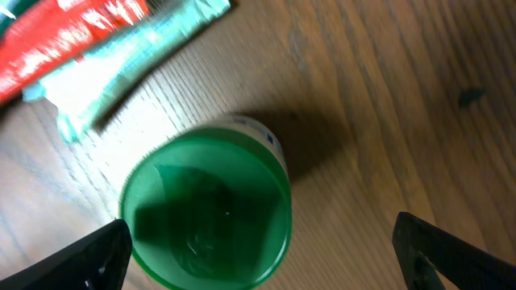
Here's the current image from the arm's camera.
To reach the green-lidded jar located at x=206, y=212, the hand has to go left.
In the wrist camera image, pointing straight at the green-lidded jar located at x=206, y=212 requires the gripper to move up.
